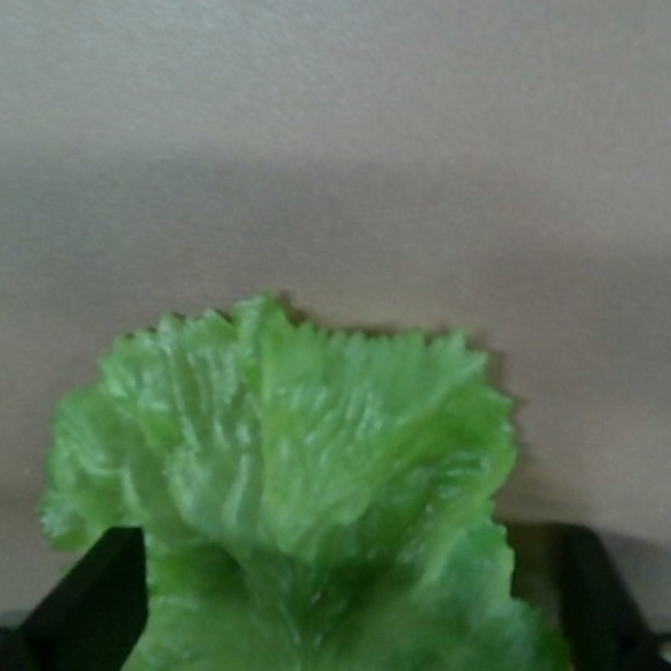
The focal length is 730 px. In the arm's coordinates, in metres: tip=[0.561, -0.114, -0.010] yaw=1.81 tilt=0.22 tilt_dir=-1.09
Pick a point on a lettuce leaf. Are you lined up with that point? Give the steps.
Lettuce leaf: at (310, 474)
Spot straight below the gripper: (359, 549)
Error right in the image: about -0.001 m
Error up in the image: about 0.031 m
Image right, in the arm's axes = (cos(yaw), sin(yaw)) = (cos(1.81), sin(1.81)) = (-0.237, 0.972)
Image up, in the arm's axes = (-sin(yaw), cos(yaw)) = (-0.972, -0.237)
Move = error right * image right + error up * image up = -0.001 * (-0.237, 0.972) + 0.031 * (-0.972, -0.237) = (-0.030, -0.008) m
New position = tip + move = (0.561, -0.114) + (-0.030, -0.008) = (0.531, -0.122) m
Length of the move = sqrt((-0.030)^2 + (-0.008)^2) = 0.031 m
Lined up (within 0.02 m)? 0.031 >= 0.02, so no
